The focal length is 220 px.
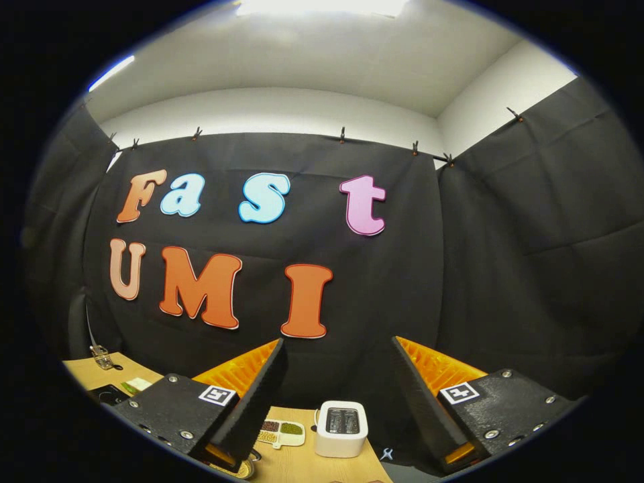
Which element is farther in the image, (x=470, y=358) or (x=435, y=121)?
(x=435, y=121)

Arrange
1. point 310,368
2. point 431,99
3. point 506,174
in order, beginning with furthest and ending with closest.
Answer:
1. point 431,99
2. point 310,368
3. point 506,174

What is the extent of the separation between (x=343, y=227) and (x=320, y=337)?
38.9 centimetres

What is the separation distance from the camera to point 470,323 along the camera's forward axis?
1.565ft

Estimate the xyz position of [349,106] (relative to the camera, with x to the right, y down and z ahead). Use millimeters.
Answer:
(241, -1495, 1684)

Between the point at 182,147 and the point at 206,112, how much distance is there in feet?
4.446

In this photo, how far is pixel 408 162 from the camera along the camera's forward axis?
28.87 inches

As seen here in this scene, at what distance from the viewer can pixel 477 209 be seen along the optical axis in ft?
1.800

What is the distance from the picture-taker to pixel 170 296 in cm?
60.2

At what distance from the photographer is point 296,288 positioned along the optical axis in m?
0.608

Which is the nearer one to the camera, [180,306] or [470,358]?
[470,358]

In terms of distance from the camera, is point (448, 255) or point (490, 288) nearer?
point (490, 288)

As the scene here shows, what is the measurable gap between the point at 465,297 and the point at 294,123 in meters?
1.897

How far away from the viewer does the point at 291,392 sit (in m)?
0.570

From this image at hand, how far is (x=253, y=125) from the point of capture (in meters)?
1.584

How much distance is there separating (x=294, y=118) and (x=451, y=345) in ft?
6.851

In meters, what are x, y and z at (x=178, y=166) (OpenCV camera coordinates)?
(-0.629, -0.368, 0.721)

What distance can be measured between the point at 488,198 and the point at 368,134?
1527 mm

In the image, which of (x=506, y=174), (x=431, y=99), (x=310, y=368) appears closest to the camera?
(x=506, y=174)

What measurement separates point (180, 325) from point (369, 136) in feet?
6.603

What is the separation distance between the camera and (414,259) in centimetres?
63.7

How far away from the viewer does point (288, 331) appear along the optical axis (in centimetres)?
58.8

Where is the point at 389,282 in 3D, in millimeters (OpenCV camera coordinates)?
(205, 143, 619)
